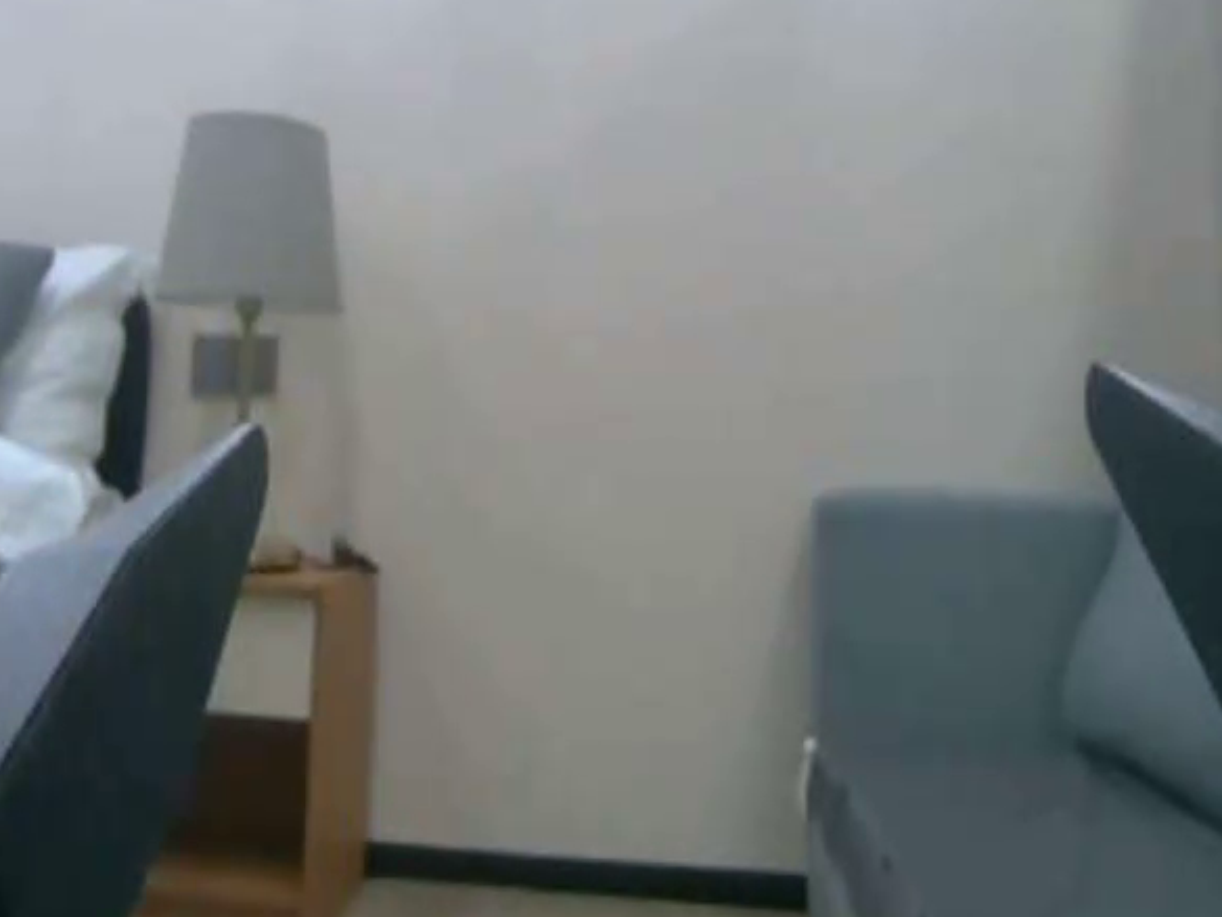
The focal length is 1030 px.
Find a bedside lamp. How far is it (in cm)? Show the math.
Pixel: (250, 220)
Edge pixels: (160, 265), (335, 265)
Span in the image = 335 - 160 = 175 px
Actual span: about 29.2 cm
Distance from the camera = focal length * actual span / span in the image = 1030 * 29.2 / 175 = 171.9 cm
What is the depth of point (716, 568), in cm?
196.1
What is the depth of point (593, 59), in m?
2.04
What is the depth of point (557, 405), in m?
2.01
